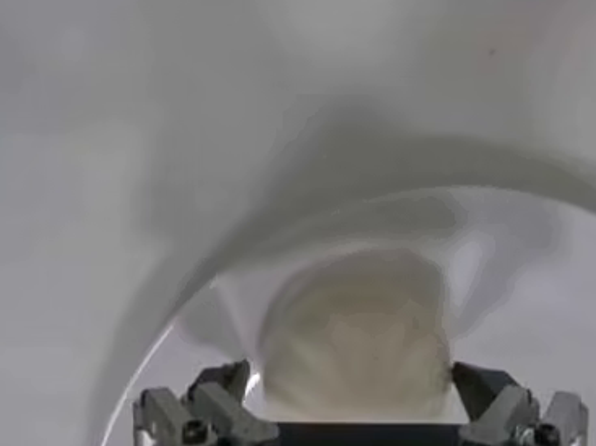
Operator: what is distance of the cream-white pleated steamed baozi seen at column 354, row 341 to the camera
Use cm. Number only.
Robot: 22.4
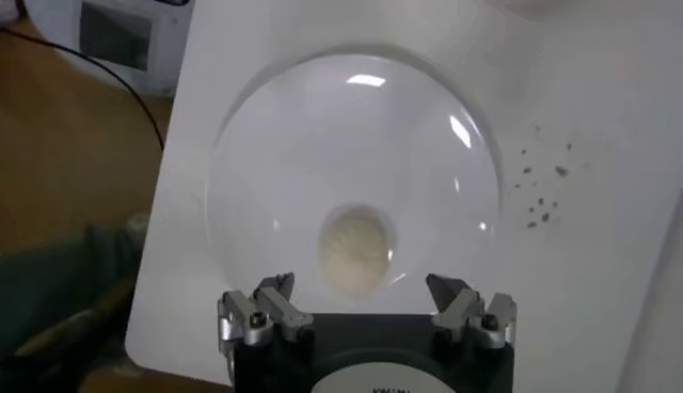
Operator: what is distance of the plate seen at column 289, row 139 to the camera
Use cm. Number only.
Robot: 37.7
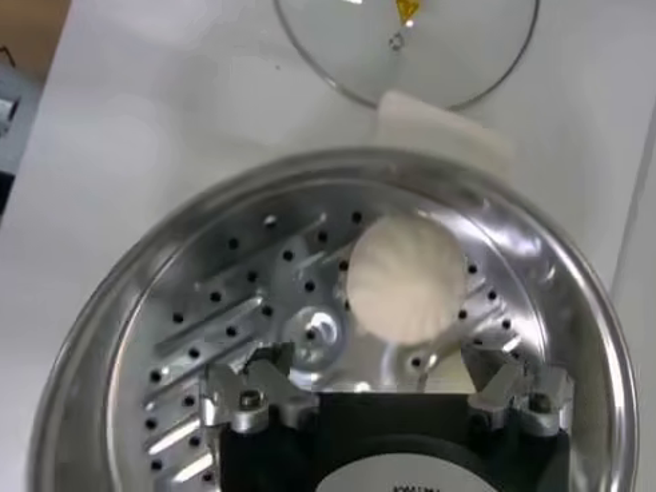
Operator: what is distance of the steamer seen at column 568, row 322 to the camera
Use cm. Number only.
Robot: 24.6
